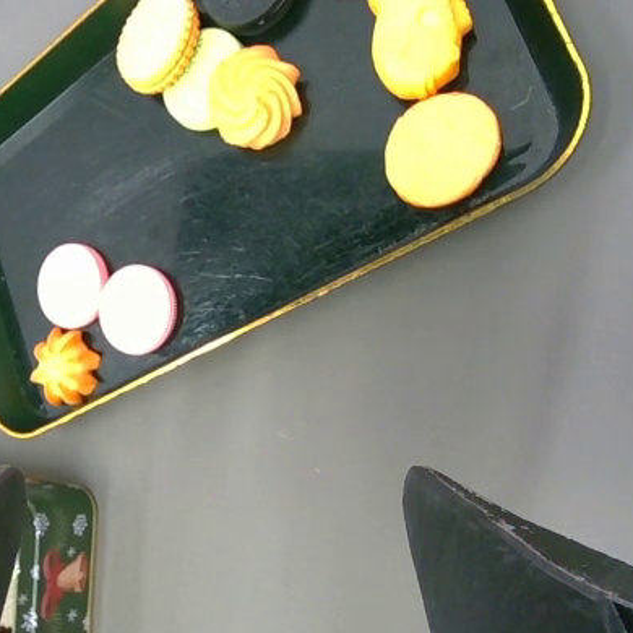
- For a robot that picked up the ridged orange cookie @ (161, 28), which way would it carry it to reach the round orange cookie @ (447, 142), left or right in the frame?
- right
- With the round orange cookie @ (447, 142) as the goal, is the required motion of the orange patterned cookie @ (255, 101) to the left or to the right in the image?
- right
- Take the round orange cookie @ (447, 142) as the reference point: in the frame, is the ridged orange cookie @ (161, 28) up or down from it?
- up
